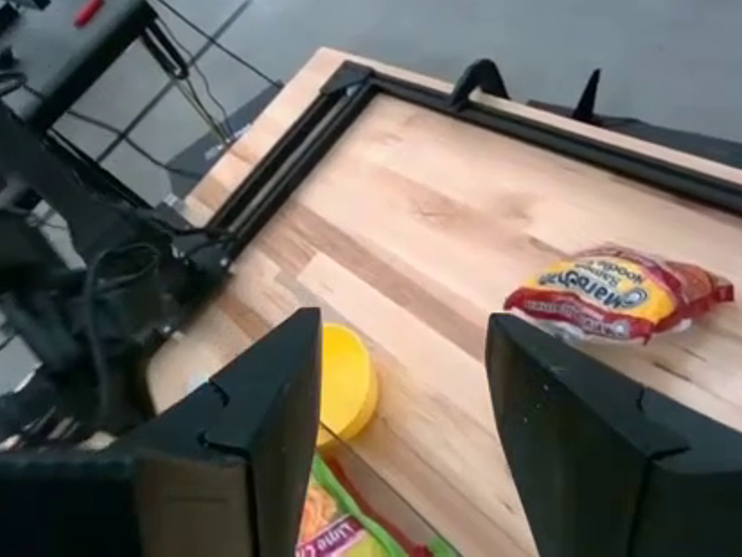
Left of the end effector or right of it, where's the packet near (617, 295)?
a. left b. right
b.
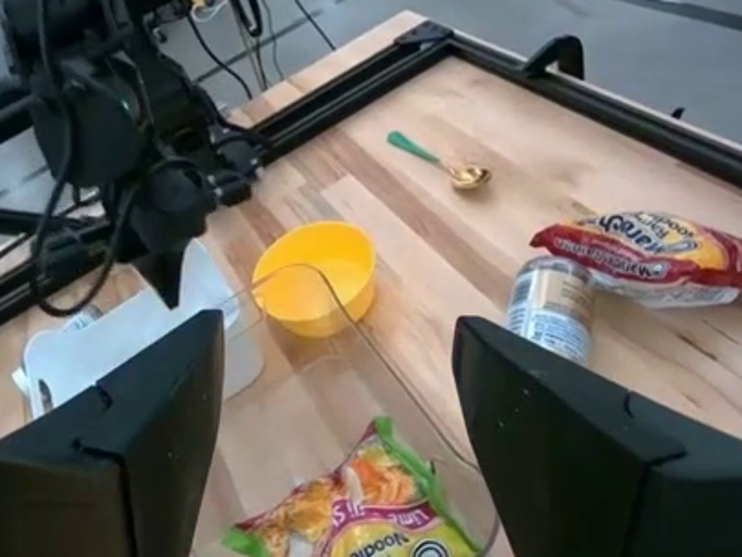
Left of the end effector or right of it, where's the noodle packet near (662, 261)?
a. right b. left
a.
